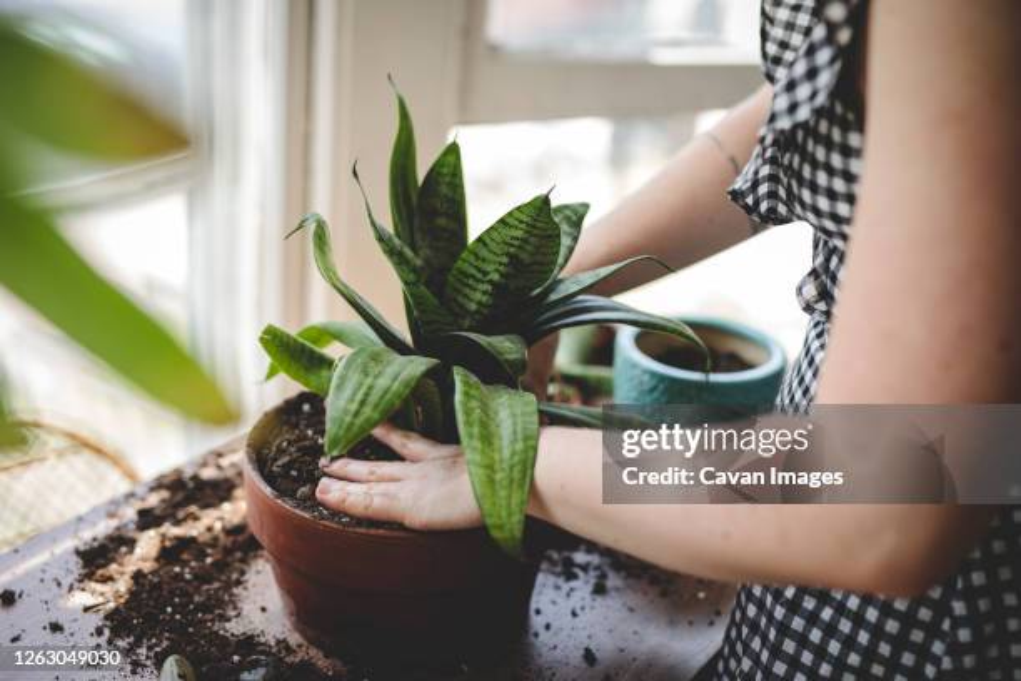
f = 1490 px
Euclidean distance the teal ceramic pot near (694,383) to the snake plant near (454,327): 25.3cm.
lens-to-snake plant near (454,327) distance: 99.6cm.
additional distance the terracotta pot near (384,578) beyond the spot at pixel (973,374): 14.4cm.
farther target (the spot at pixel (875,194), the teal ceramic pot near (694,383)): The teal ceramic pot near (694,383).
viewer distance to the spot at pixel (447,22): 137.1cm.
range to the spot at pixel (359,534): 94.1cm.
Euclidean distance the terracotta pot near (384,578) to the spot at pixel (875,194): 39.0cm.
